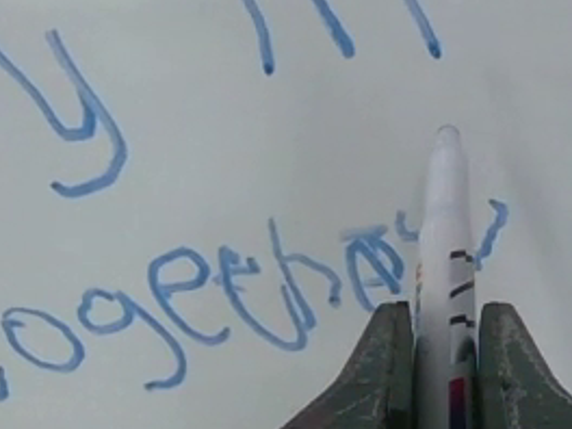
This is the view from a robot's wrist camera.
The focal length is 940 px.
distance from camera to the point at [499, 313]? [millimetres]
128 mm
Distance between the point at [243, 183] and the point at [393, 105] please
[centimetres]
4.6 cm
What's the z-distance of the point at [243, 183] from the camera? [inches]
9.9 in
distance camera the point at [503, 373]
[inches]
4.1 in
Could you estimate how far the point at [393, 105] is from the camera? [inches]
9.0 in
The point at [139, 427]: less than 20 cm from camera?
No
